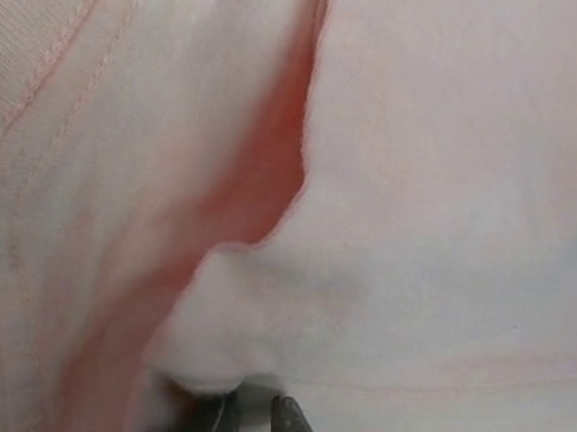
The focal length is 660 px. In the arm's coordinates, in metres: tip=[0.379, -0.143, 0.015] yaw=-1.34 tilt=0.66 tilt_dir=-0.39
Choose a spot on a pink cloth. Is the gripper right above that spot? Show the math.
Pink cloth: at (384, 155)
Spot straight below the gripper: (248, 403)
Gap right in the image ≈ 0.031 m
Gap up in the image ≈ 0.055 m
Image right, in the arm's axes = (cos(yaw), sin(yaw)) = (cos(-1.34), sin(-1.34)) = (0.229, -0.973)
Image up, in the arm's axes = (-sin(yaw), cos(yaw)) = (0.973, 0.229)
Move = gap right · image right + gap up · image up = 0.031 · (0.229, -0.973) + 0.055 · (0.973, 0.229) = (0.061, -0.018) m
New position = tip + move = (0.379, -0.143) + (0.061, -0.018) = (0.440, -0.161) m
Length of the move = √(0.061² + (-0.018)²) = 0.064 m
Lined up (within 0.02 m)? 0.064 ≥ 0.02, so no
